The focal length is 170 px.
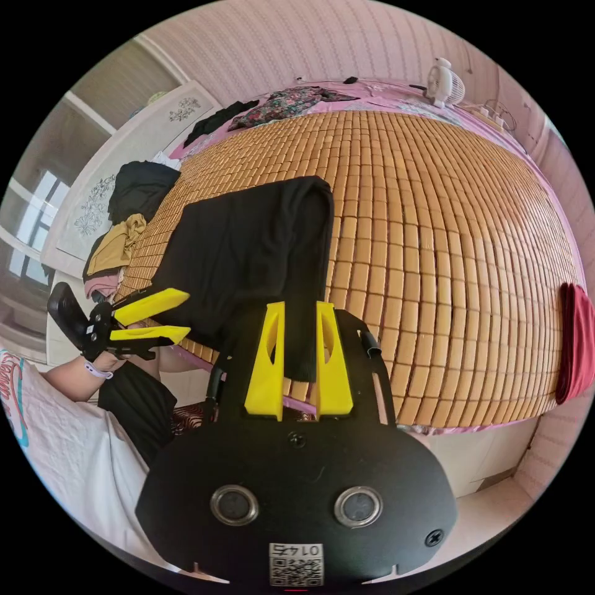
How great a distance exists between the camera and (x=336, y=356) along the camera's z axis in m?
0.08

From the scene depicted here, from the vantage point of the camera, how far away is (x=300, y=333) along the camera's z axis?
211mm

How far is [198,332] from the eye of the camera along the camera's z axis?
25.8 cm

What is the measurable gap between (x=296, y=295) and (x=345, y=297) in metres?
0.06

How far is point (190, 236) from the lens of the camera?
324 millimetres

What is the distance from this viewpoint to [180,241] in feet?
1.10

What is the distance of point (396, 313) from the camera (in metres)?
0.18

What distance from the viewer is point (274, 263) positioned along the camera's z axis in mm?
243

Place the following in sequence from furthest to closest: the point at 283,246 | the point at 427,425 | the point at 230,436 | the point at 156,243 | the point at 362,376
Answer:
the point at 156,243 → the point at 283,246 → the point at 427,425 → the point at 362,376 → the point at 230,436

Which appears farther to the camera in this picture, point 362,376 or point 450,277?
point 450,277

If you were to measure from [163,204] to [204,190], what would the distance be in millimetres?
289

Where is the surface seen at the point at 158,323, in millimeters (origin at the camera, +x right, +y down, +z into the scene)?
(-310, 46, 309)

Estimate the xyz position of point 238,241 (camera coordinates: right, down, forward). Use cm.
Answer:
(-10.2, -10.5, 27.4)

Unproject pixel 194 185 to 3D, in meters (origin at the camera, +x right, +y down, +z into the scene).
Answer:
(-0.339, -0.381, 0.427)

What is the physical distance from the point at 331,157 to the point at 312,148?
0.248 feet

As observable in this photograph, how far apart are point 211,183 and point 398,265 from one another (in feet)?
1.71

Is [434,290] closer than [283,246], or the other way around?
[434,290]

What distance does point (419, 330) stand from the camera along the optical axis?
0.17 meters

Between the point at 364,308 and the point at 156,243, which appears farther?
the point at 156,243

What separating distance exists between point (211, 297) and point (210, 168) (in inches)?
19.69

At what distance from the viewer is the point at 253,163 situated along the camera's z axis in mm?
360

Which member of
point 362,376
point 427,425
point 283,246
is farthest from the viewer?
point 283,246

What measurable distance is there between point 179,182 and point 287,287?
2.360 ft
